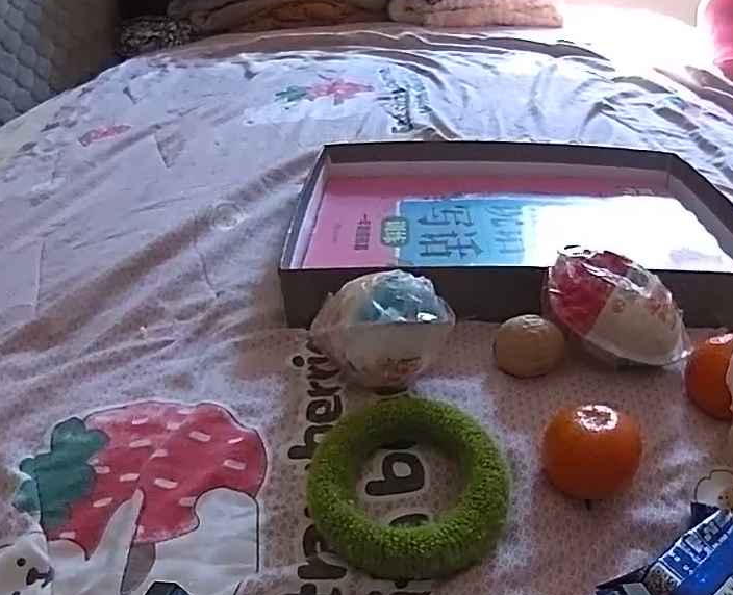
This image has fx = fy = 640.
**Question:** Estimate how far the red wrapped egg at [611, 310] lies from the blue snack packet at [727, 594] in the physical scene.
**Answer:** A string stretched from the blue snack packet at [727, 594] to the red wrapped egg at [611, 310] would measure 14.0 cm.

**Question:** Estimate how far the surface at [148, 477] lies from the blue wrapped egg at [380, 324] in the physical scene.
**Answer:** A string stretched from the blue wrapped egg at [380, 324] to the surface at [148, 477] would measure 11.5 cm.

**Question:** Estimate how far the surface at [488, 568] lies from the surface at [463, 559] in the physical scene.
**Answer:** A string stretched from the surface at [463, 559] to the surface at [488, 568] would measure 1.2 cm.

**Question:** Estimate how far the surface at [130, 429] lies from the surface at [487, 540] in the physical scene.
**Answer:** A string stretched from the surface at [487, 540] to the surface at [130, 429] would measure 16.6 cm.

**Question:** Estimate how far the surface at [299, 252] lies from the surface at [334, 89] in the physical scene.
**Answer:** A string stretched from the surface at [334, 89] to the surface at [299, 252] would measure 42.6 cm.

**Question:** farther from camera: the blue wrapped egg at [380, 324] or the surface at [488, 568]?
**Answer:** Looking at the blue wrapped egg at [380, 324] and the surface at [488, 568], the one further back is the blue wrapped egg at [380, 324].

